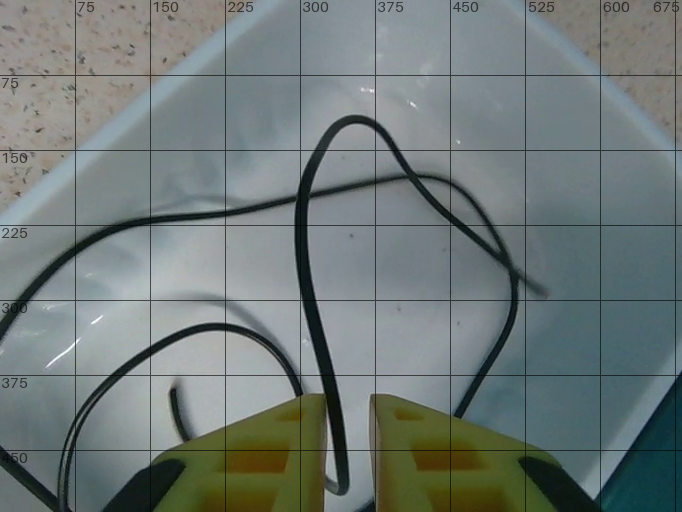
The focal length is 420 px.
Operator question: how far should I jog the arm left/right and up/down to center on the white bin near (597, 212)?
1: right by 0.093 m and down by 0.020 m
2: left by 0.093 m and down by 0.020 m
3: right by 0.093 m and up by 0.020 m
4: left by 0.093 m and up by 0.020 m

3

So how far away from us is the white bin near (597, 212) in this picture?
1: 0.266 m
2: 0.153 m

2

